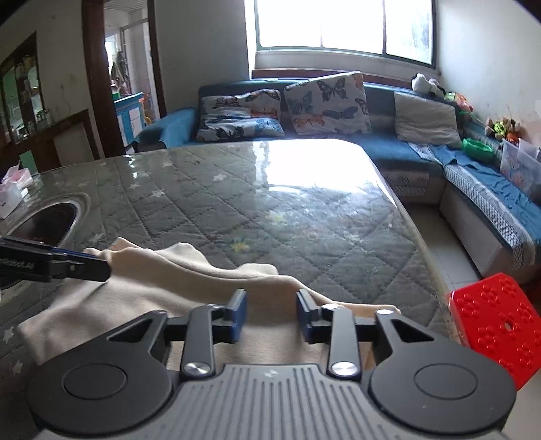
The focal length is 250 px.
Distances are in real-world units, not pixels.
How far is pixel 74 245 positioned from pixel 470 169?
177.3 cm

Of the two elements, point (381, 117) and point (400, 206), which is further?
point (381, 117)

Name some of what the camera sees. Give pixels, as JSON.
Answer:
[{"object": "tissue box", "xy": [10, 193]}, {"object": "red plastic stool", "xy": [497, 325]}]

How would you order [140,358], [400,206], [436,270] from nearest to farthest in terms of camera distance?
[140,358], [436,270], [400,206]

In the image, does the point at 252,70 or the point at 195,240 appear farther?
the point at 252,70

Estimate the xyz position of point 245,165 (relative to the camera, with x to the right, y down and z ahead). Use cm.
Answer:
(-4.4, -11.7, 40.6)

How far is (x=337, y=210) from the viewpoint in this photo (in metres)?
0.290

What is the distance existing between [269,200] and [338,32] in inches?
107.52

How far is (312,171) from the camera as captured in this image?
37.9cm

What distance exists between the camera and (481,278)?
0.952m

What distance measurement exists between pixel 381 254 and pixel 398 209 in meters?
0.096

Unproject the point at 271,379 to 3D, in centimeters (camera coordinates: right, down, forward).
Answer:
(0.0, 3.5, 5.4)

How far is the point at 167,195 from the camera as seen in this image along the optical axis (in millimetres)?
343

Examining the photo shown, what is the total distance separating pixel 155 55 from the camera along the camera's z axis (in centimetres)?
156.1

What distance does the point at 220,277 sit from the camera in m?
0.166

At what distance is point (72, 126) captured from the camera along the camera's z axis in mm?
1785

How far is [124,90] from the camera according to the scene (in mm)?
2918

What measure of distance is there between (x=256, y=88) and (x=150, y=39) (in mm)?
1098
